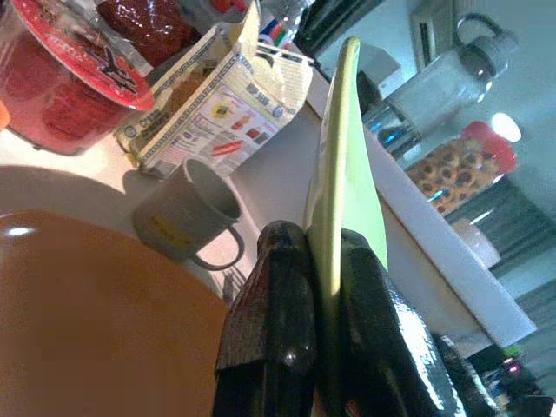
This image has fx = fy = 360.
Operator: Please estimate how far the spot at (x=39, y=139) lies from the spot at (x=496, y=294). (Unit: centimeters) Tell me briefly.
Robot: As the crow flies, the spot at (x=39, y=139) to the spot at (x=496, y=294) is 44.9 cm.
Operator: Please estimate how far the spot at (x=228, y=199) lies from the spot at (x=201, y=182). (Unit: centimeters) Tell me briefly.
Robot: As the crow flies, the spot at (x=228, y=199) to the spot at (x=201, y=182) is 3.6 cm.
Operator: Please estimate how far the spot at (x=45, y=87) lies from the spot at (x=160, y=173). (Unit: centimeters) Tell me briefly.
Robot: As the crow flies, the spot at (x=45, y=87) to the spot at (x=160, y=173) is 16.5 cm.
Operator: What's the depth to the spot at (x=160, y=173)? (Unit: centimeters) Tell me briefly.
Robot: Relative to the camera, the spot at (x=160, y=173) sits at a depth of 42.5 cm.
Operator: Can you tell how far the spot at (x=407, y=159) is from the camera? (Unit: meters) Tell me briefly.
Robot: Looking through the camera, the spot at (x=407, y=159) is about 0.564 m away.
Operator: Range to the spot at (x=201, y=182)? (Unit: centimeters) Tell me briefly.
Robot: The camera is separated from the spot at (x=201, y=182) by 37.4 cm.
